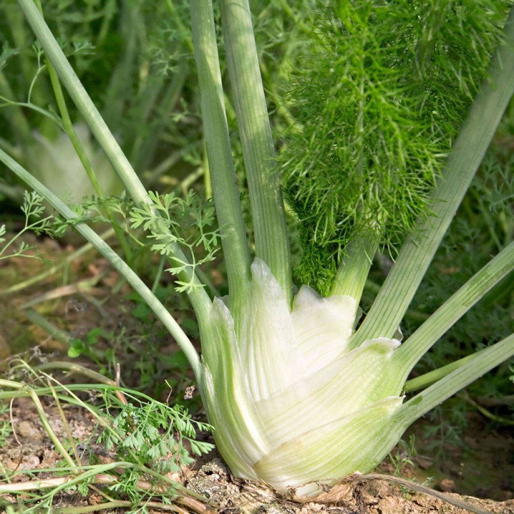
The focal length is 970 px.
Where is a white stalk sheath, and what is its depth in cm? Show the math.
Pixel: (297, 386)
Endpoints: (252, 265), (349, 473)
Size in the image = sqrt((349 - 252)^2 + (473 - 265)^2) = 230 px
Actual size: about 11.5 cm
Distance from the camera = focal length * actual size / size in the image = 970 * 11.5 / 230 = 48.5 cm
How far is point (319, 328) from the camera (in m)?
0.496
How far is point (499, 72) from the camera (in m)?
0.468
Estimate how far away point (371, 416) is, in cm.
48.0
